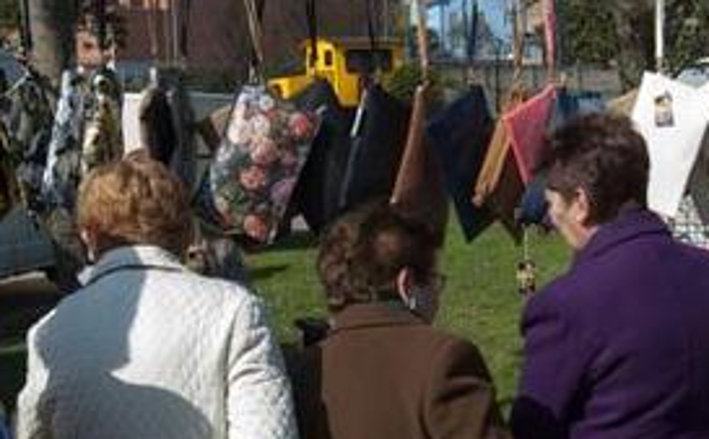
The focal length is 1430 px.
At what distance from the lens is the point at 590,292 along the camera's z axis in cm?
267

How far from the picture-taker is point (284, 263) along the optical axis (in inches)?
480

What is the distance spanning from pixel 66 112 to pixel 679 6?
5.77 meters

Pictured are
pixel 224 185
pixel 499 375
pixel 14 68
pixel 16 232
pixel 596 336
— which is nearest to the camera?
pixel 596 336

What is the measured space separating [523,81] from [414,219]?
1.93m

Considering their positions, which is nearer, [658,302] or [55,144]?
[658,302]

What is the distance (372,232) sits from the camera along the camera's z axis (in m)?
2.70

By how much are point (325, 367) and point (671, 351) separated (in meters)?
0.65

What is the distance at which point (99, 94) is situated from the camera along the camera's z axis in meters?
4.51

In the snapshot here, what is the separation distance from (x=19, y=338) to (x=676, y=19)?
16.3 ft

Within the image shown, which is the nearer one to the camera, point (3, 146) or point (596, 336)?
point (596, 336)

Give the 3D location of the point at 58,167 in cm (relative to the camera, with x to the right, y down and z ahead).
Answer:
(-90, -16, 448)

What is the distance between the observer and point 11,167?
182 inches

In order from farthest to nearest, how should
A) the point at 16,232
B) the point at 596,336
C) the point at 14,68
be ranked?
the point at 16,232 → the point at 14,68 → the point at 596,336

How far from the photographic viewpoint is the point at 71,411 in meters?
2.67

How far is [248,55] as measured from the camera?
16.6 ft

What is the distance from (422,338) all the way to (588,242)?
16.0 inches

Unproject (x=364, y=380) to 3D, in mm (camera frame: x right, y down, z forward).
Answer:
(20, 296, 2635)

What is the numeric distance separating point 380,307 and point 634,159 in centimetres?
61

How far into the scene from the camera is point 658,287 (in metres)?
2.69

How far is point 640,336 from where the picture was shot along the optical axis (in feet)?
8.71

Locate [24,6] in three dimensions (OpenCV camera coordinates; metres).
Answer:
(-1.05, -0.68, 4.68)
